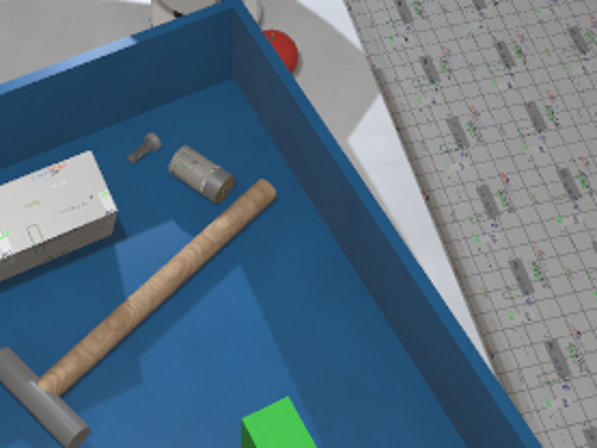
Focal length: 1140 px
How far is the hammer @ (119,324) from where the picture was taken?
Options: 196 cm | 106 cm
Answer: 106 cm
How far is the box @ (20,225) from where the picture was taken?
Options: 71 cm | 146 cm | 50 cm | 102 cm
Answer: 102 cm
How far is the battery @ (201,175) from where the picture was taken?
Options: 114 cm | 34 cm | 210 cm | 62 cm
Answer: 114 cm
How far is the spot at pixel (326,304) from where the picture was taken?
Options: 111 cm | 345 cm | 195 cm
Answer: 111 cm
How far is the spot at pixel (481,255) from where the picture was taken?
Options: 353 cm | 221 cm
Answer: 221 cm
